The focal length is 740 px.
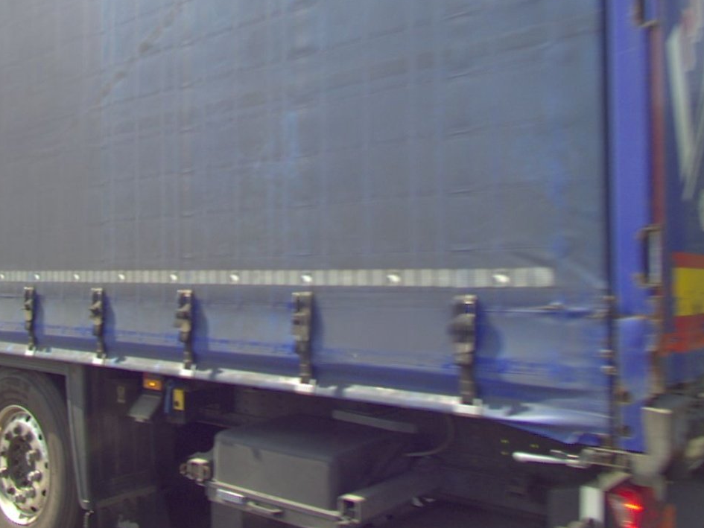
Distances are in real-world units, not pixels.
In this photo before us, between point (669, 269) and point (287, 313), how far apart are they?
1.14 m

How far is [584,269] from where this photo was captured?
6.52ft

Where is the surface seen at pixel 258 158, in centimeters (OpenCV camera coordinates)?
(-33, -36, 259)

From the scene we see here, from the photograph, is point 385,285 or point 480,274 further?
point 385,285

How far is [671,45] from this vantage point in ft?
6.16

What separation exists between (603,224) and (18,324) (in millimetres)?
2676

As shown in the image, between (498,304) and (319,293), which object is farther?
(319,293)

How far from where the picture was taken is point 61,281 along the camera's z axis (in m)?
3.20

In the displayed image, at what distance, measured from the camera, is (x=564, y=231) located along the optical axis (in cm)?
201

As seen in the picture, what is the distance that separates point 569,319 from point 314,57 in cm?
112

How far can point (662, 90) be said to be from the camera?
190 centimetres

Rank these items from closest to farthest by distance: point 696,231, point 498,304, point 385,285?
point 696,231, point 498,304, point 385,285

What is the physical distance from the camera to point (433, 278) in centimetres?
220

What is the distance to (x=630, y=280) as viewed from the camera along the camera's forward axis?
1900 mm

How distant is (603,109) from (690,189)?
267mm

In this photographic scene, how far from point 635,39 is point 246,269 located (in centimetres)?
135

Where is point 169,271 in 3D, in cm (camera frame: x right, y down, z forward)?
(-71, 3, 283)

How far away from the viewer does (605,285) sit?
6.41 ft

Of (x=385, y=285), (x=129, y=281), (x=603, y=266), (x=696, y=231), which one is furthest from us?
(x=129, y=281)

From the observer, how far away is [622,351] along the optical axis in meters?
1.93

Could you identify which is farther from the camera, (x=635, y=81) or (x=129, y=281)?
(x=129, y=281)

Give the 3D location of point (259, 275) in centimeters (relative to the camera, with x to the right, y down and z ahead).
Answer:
(-33, 4, 257)

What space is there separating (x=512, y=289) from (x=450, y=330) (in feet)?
0.66
